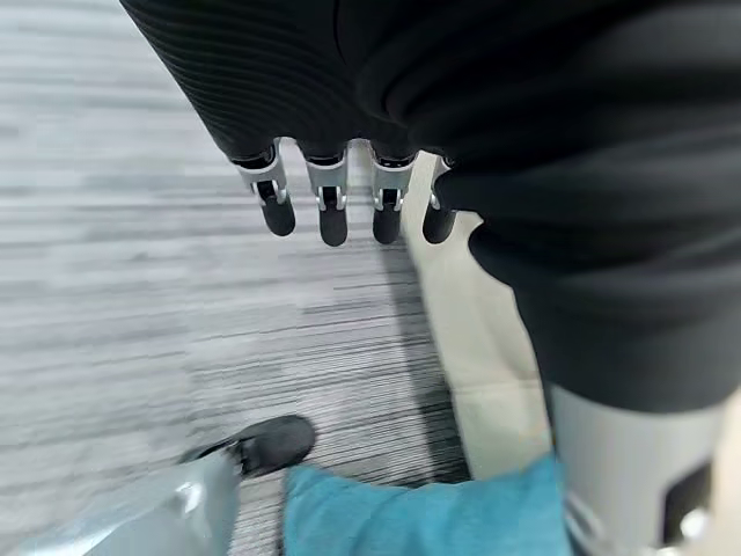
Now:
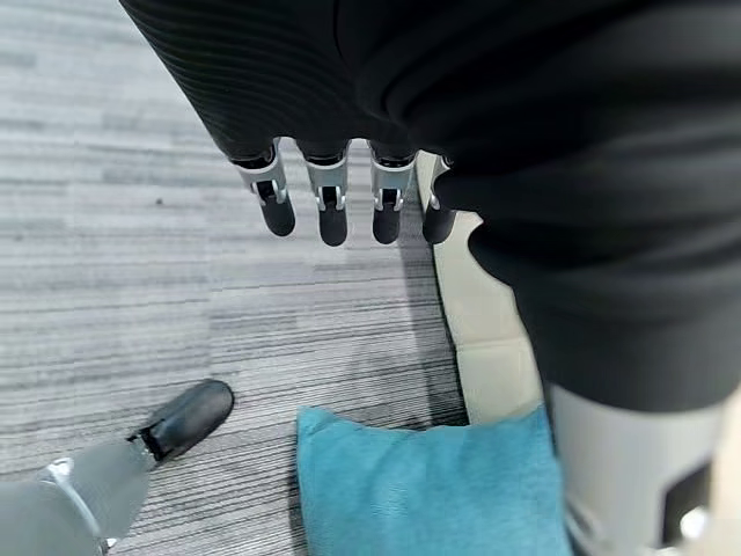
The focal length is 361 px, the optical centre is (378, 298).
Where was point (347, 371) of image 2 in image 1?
[337, 420]
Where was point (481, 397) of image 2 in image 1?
[481, 443]
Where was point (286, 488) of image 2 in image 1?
[273, 552]
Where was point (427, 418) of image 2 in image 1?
[428, 469]
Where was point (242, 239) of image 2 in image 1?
[226, 286]
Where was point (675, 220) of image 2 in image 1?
on the gripper
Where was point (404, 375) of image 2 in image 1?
[400, 422]
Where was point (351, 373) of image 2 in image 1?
[341, 422]
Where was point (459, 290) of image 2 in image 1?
[449, 329]
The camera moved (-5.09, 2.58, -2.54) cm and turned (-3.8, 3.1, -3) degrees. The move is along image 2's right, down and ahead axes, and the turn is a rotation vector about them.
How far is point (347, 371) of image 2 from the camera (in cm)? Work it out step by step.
Same point in image 1: (337, 420)
Lens distortion: small
Without the rotation = (337, 420) rotated by (3.8, -3.1, 3) degrees = (312, 392)
Shift in x = 312 - 347 = -35 px
Pixels from centre = 312 - 378 = -66 px
Depth = (focal length · move right - pixels from centre · move ahead) / shift = (361 · (-5.09) - (-66) · (-2.54)) / (-35) = (-1837.49 - 167.64) / (-35) = -2005.13 / (-35) = 57.3 cm
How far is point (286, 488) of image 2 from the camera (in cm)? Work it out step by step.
Same point in image 1: (273, 552)
Lens distortion: small
Without the rotation = (273, 552) rotated by (3.8, -3.1, 3) degrees = (244, 516)
Shift in x = 244 - 286 = -42 px
Pixels from centre = 244 - 378 = -134 px
Depth = (focal length · move right - pixels from centre · move ahead) / shift = (361 · (-5.09) - (-134) · (-2.54)) / (-42) = (-1837.49 - 340.36) / (-42) = -2177.85 / (-42) = 51.9 cm
